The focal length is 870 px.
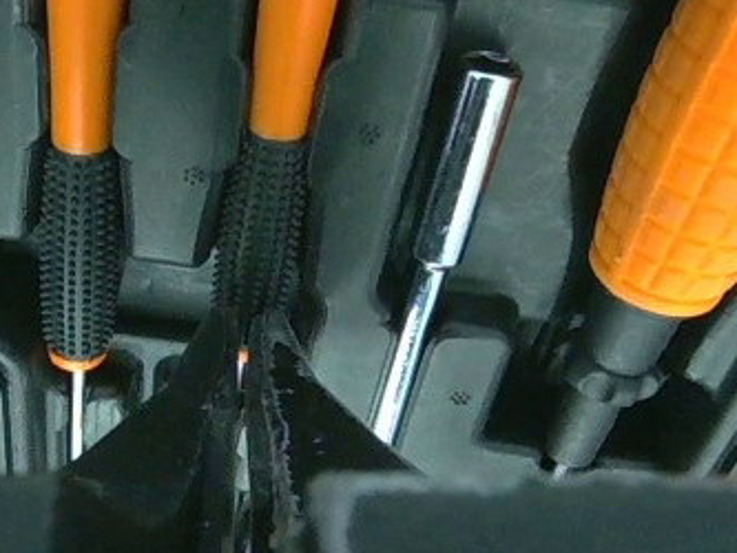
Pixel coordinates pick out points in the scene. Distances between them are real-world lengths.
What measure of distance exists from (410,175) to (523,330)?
3.8cm

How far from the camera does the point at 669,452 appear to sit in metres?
0.166

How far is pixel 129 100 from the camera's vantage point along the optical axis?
0.119 meters

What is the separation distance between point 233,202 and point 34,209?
0.103ft

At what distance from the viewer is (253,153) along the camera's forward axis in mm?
124

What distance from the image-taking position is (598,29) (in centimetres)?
11.9

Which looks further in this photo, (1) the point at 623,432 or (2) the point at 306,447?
(1) the point at 623,432

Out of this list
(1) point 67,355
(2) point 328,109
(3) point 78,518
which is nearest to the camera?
(3) point 78,518

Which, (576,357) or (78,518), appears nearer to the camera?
(78,518)

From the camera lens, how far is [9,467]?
0.508 feet

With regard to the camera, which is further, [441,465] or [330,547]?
[441,465]

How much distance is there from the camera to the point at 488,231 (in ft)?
0.457

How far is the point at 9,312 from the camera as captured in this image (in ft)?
0.469

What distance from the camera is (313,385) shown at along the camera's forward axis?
0.105 metres

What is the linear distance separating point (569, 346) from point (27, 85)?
97 millimetres

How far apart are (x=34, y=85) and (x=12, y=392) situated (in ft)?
0.193

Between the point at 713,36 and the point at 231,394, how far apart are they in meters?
0.075

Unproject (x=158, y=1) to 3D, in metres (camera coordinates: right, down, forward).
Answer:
(-0.028, -0.036, 0.110)

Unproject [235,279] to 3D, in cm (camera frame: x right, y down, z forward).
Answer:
(-2.1, 0.1, 13.6)

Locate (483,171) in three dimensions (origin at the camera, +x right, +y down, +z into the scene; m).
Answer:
(0.016, -0.015, 0.127)

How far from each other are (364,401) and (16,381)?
0.061 m

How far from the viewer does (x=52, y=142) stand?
12.3 centimetres

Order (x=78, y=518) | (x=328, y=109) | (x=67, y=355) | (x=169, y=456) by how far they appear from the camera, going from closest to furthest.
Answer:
(x=78, y=518) < (x=169, y=456) < (x=328, y=109) < (x=67, y=355)
